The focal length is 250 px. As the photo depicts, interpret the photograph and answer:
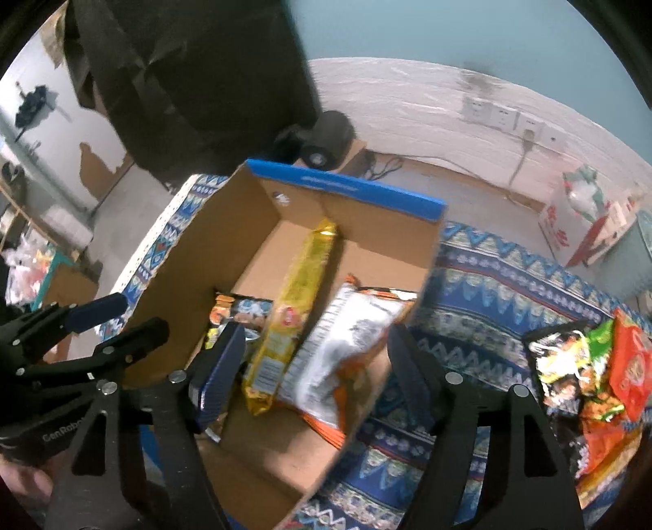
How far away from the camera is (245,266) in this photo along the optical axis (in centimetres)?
32.9

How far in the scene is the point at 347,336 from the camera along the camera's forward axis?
20.6cm

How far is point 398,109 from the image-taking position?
0.665 metres

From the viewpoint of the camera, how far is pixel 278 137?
0.710 m

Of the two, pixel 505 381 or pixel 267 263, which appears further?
pixel 267 263

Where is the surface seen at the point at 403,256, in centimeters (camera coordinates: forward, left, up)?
(26.7, -9.8, 0.8)

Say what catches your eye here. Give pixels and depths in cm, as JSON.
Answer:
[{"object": "white bag", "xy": [346, 343], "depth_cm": 20.3}, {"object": "blue patterned tablecloth", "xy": [489, 285], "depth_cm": 22.0}]

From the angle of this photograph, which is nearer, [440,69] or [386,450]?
[386,450]

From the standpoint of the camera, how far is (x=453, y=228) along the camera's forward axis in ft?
0.867

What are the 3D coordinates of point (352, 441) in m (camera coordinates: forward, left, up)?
(0.198, -0.036, -0.172)

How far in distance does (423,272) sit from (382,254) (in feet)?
0.171

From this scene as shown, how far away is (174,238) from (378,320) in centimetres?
39.1

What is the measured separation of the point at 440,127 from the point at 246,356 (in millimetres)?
804

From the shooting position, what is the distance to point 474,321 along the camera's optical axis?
8.24 inches

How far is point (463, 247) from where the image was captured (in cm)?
25.2

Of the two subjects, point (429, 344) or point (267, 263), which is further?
point (267, 263)

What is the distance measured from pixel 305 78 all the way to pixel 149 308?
31.98 inches

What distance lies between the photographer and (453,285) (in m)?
0.239
